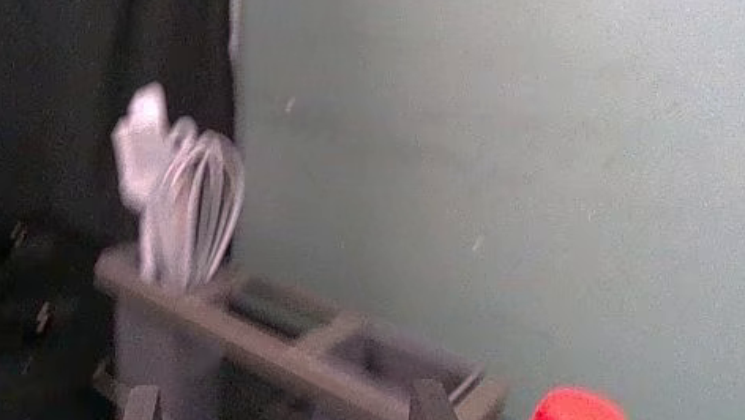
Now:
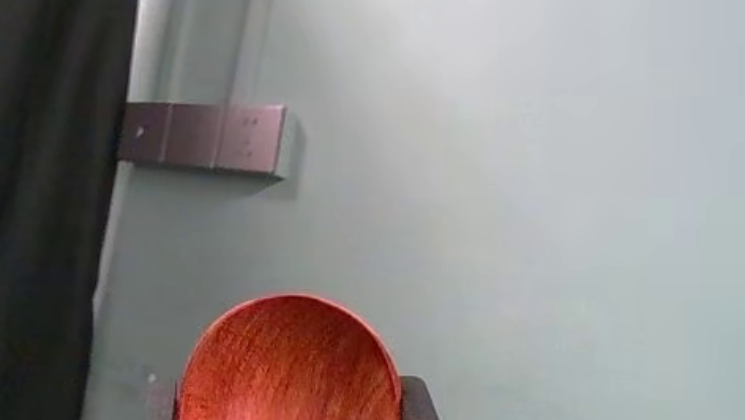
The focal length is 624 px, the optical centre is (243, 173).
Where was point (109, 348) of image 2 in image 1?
[250, 86]
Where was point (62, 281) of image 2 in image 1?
[201, 30]
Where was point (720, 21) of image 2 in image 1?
out of view
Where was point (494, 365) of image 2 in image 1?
[613, 43]
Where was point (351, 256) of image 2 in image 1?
out of view
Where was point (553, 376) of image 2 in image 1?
[673, 44]
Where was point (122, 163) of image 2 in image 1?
out of view
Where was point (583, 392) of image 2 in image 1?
[703, 54]
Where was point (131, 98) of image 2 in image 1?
out of view
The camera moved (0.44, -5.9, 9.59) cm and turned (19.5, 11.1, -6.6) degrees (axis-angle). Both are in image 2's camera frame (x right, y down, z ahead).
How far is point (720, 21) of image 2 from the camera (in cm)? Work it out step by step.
In image 1: out of view, so can't triangulate
Estimated depth ~ 57.9 cm
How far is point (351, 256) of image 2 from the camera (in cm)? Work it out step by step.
In image 1: out of view, so can't triangulate
Estimated depth ~ 73.1 cm
